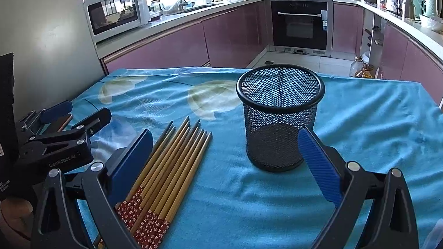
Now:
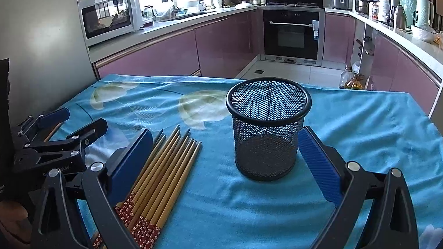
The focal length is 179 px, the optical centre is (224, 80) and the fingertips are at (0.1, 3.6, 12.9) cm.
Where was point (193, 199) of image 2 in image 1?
[203, 192]
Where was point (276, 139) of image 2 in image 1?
[289, 127]
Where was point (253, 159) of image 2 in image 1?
[265, 150]
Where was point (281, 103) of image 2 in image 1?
[292, 91]
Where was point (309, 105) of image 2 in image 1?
[322, 91]
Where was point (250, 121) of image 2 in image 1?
[262, 108]
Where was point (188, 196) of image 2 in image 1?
[198, 189]
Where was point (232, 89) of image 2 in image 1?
[242, 76]
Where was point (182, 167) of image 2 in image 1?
[192, 158]
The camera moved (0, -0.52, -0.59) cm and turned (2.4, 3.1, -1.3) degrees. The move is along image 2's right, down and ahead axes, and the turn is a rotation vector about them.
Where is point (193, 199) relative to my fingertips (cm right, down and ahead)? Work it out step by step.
In image 1: (203, 192)
Lens distortion: too large to triangulate
Depth ≈ 17.2 cm
Right of the camera ≈ -3.5 cm
Down from the camera ≈ 13.8 cm
Offset = (right, down, depth) - fingertips = (-3.5, 13.8, 17.2) - (0.1, 3.6, 12.9) = (-3.6, 10.2, 4.3) cm
Between the fingers? no
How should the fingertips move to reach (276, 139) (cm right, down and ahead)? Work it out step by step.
In image 1: (289, 127)
Lens distortion: small
Corrected for the turn = (289, 127) rotated by (-2.4, -3.1, 1.3) degrees = (278, 136)
Shift in y = 136 - 139 = -3 px, too small to triangulate
Depth ≈ 15.6 cm
Right of the camera ≈ 4.9 cm
Down from the camera ≈ 5.5 cm
Offset = (right, down, depth) - fingertips = (4.9, 5.5, 15.6) - (0.1, 3.6, 12.9) = (4.8, 1.9, 2.7) cm
Between the fingers? no
